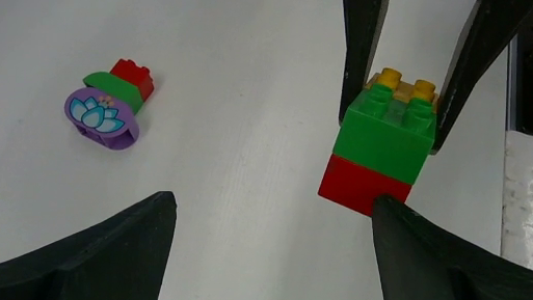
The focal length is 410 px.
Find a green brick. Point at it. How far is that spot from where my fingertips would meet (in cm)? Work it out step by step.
Where the fingertips would meet: pixel (270, 202), depth ~ 14.9 cm
Green brick: pixel (388, 134), depth ~ 13.9 cm
Forward = object depth - fingertip depth = 13.9 - 14.9 = -1.0 cm
Right of the fingertips ~ 4.0 cm
Down from the fingertips ~ -2.4 cm
Total distance = sqrt(forward**2 + right**2 + down**2) = sqrt((-1.0)**2 + 4.0**2 + (-2.4)**2) = 4.8 cm
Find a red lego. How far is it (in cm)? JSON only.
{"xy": [350, 185], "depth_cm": 15.0}
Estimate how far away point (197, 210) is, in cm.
37.1
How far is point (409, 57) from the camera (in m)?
0.465
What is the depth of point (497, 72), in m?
0.473
